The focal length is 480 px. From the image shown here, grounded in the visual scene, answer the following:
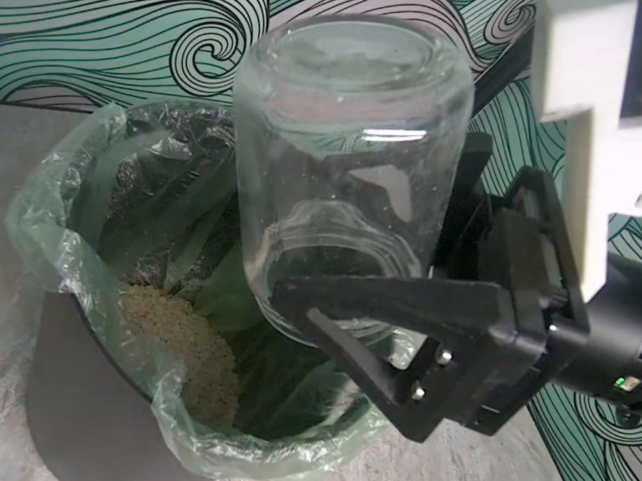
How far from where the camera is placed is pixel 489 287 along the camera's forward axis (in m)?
0.171

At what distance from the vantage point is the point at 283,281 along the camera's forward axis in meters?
0.188

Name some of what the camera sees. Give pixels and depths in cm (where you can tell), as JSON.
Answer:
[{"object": "upturned jar", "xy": [353, 174], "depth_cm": 16.7}, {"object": "liner", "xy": [48, 211], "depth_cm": 19.0}, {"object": "black bin", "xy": [100, 427]}]

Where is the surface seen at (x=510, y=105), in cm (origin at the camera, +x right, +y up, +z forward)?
(29.9, 19.7, 85.1)

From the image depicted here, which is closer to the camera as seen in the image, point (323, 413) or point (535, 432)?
point (323, 413)

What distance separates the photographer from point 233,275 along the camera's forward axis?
385 millimetres

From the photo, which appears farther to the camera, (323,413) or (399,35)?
(323,413)

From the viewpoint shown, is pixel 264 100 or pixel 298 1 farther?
pixel 298 1

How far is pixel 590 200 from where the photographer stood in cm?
17.3

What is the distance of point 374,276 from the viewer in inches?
7.11

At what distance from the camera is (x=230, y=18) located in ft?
1.888

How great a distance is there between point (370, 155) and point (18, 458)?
36.2 cm

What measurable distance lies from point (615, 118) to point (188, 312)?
36.0 cm

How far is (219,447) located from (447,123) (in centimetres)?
14.2

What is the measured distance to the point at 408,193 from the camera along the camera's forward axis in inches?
6.84

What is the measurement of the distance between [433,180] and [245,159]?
68 mm

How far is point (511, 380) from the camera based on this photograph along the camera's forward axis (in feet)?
0.555

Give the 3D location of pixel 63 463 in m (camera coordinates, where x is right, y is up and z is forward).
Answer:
(-0.191, -0.155, 0.322)
